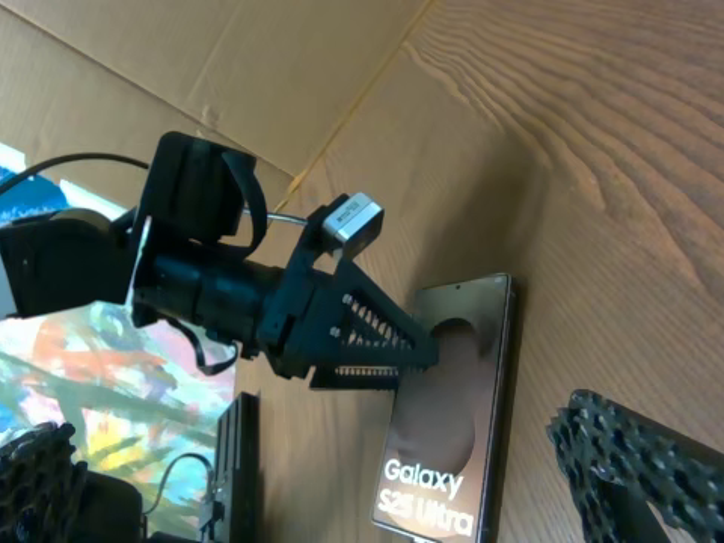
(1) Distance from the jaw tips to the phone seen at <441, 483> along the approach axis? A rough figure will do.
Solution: About 5 inches
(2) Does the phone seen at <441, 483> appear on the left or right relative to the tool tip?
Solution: Right
